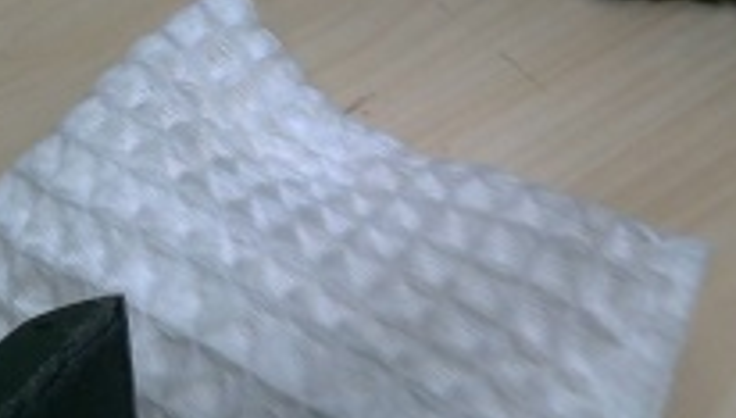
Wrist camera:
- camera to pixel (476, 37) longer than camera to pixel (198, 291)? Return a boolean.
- True
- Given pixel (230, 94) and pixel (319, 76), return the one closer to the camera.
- It's pixel (230, 94).
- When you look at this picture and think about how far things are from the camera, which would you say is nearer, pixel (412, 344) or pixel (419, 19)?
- That's pixel (412, 344).
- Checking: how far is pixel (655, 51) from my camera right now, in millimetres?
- Somewhere near 216 millimetres.
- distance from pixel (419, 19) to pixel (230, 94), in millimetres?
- The distance is about 70 millimetres.
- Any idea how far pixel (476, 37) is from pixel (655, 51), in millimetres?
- Approximately 49 millimetres.
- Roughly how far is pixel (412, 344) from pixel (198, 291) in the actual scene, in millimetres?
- Close to 41 millimetres.
